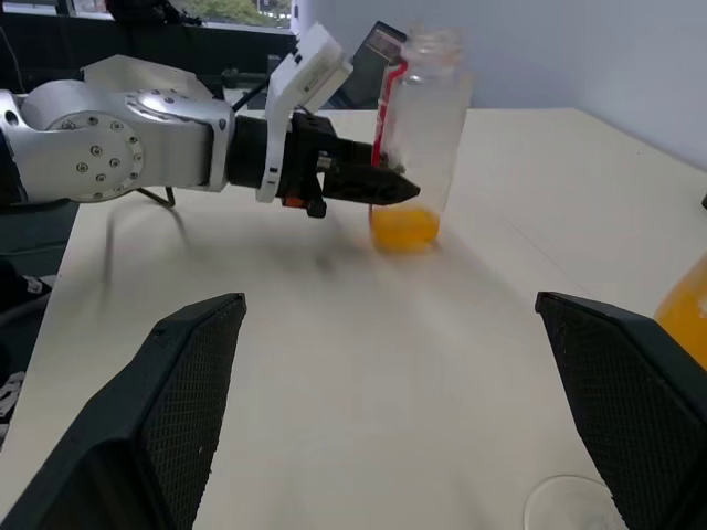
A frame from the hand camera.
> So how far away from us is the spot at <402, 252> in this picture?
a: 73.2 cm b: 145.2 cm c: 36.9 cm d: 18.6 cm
c
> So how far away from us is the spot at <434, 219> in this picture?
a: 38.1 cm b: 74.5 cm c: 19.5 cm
a
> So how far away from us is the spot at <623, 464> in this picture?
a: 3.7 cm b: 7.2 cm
b
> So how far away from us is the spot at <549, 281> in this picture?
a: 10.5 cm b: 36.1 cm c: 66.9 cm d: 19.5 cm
b
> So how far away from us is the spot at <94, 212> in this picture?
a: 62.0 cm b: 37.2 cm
b
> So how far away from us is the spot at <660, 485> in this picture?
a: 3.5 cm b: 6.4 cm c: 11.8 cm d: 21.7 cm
b
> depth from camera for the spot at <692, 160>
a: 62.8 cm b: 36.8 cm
a
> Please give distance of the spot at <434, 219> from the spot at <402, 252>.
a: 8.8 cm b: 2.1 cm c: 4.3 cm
c
